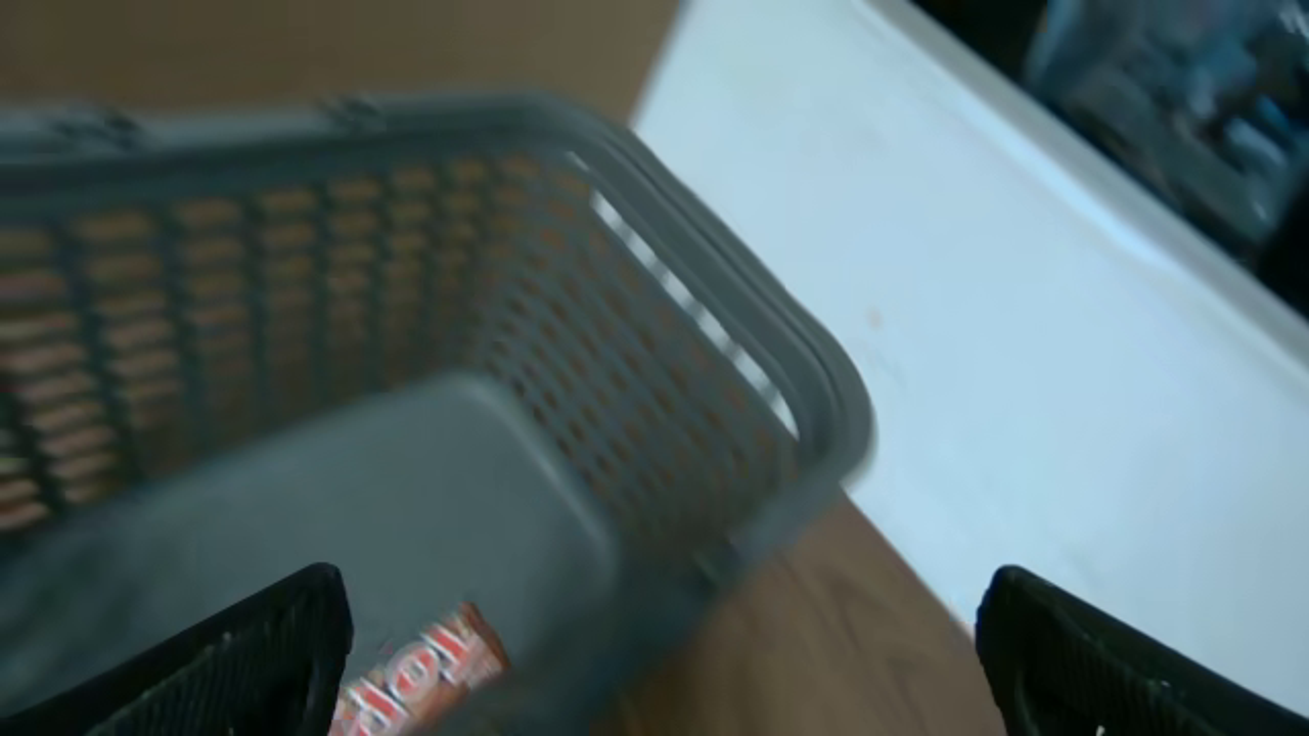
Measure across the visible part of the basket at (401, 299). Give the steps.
Real span ~ 32.2 cm
Edge pixels: (435, 99), (435, 616)
Span in pixels = 616 - 99 = 517 px
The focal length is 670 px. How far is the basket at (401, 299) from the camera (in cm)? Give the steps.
Depth = focal length * real span / span in pixels = 670 * 32.2 / 517 = 41.7 cm
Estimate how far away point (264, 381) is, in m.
0.423
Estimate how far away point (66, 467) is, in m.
0.370
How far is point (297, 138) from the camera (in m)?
0.324
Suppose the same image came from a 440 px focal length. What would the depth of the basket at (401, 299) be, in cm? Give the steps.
Depth = focal length * real span / span in pixels = 440 * 32.2 / 517 = 27.4 cm
